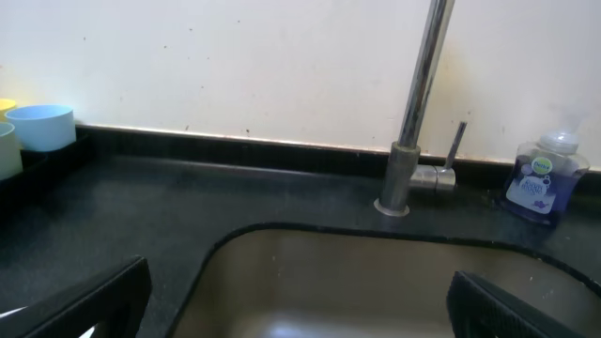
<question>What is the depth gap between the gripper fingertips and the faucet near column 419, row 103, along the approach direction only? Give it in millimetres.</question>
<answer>about 270 millimeters</answer>
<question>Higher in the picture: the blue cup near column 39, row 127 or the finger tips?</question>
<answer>the blue cup near column 39, row 127</answer>
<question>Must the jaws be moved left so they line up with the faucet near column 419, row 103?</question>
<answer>no</answer>
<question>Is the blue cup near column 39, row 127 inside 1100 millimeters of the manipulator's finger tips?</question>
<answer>yes</answer>
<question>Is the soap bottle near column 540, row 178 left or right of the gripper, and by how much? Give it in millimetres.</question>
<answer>286 millimeters to the right</answer>
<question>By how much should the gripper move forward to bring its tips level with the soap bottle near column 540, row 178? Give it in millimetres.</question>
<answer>about 266 millimeters</answer>
